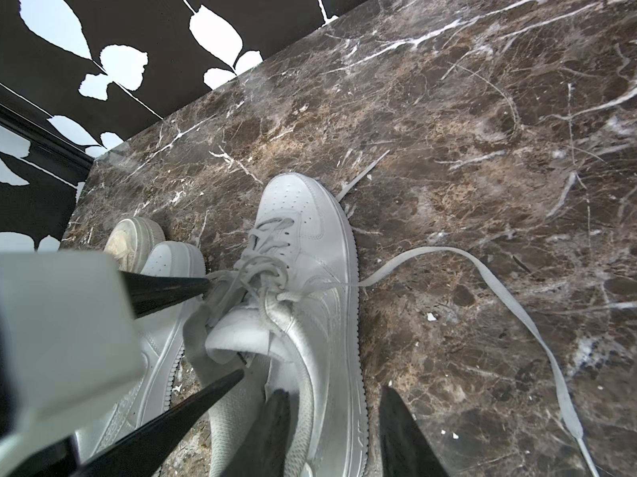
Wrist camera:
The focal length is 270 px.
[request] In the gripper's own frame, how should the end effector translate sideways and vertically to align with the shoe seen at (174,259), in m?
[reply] Left 0.197 m, then down 0.076 m
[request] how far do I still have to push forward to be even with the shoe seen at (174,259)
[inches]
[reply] 8.9 in
